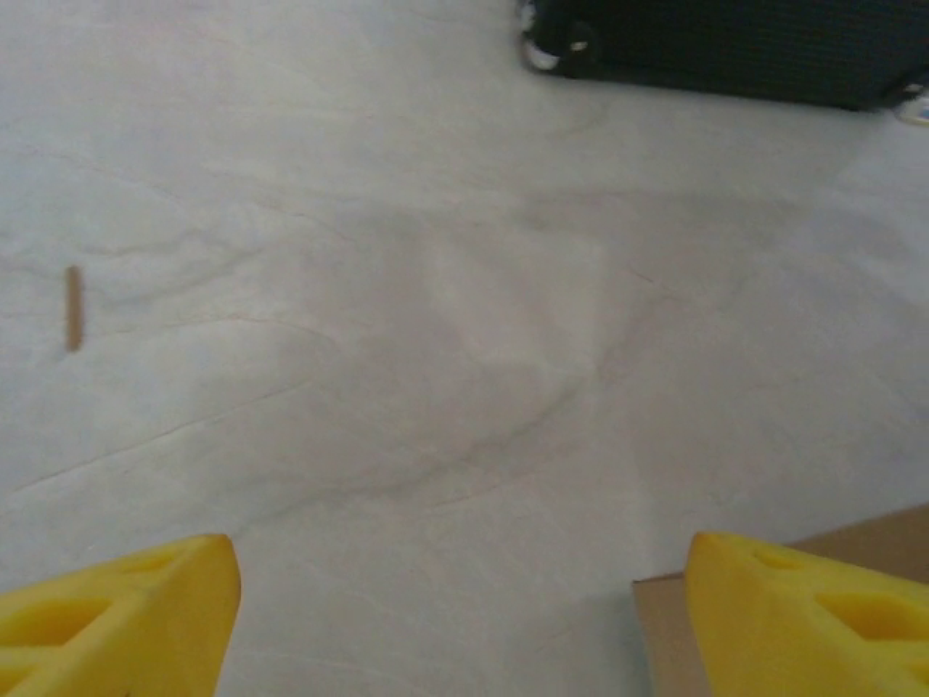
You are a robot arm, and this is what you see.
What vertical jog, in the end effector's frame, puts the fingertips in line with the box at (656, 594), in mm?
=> The gripper should go 84mm down.
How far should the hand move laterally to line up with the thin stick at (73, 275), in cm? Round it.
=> It's 16cm to the left.
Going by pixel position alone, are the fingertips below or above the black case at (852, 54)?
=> The fingertips appear below the black case at (852, 54) in the image.
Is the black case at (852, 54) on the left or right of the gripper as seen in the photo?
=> Going by the photo, right.
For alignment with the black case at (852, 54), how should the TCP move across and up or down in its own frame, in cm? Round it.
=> Move 26cm to the right and 8cm up.
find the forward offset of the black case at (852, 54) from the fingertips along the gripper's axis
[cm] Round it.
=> Close to 34cm.
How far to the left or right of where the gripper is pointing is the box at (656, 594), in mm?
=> Estimate: 66mm to the right.
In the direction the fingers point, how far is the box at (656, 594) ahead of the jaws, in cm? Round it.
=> 7cm ahead.
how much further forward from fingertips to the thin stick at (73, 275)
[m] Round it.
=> 0.15m or so.
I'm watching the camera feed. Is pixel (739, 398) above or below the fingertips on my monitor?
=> Pixel (739, 398) appears above the fingertips in the picture.
